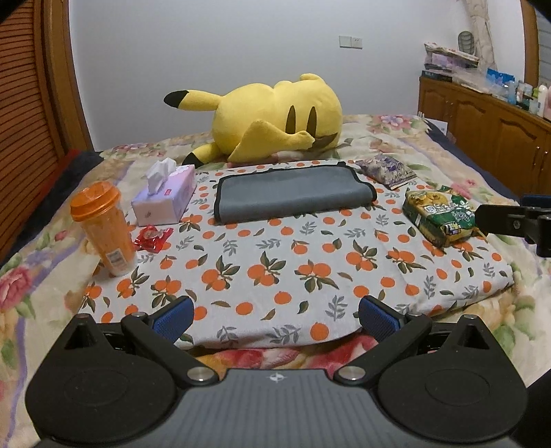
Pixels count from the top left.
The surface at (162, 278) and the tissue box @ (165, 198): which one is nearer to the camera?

It's the surface at (162, 278).

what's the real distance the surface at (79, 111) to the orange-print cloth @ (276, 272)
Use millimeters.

About 1966 millimeters.

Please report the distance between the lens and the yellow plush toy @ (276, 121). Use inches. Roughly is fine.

Roughly 26 inches.

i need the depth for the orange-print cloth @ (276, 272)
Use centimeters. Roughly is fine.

Somewhere near 34 centimeters.

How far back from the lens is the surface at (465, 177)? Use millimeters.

It's roughly 610 millimeters from the lens.

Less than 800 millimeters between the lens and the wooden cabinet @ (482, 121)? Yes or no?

No.

